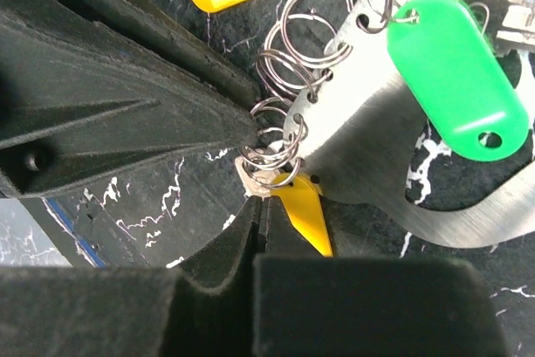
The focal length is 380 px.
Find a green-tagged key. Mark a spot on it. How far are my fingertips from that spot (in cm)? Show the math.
Where the fingertips would meet: pixel (262, 203), depth ~ 14.9 cm
Green-tagged key: pixel (442, 58), depth ~ 9.5 cm
Forward = object depth - fingertip depth = 9.5 - 14.9 = -5.4 cm
Right of the fingertips ~ 4.8 cm
Down from the fingertips ~ -4.3 cm
Total distance = sqrt(forward**2 + right**2 + down**2) = sqrt((-5.4)**2 + 4.8**2 + (-4.3)**2) = 8.4 cm
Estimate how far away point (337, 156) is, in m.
0.136
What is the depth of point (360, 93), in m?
0.121
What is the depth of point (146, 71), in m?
0.106
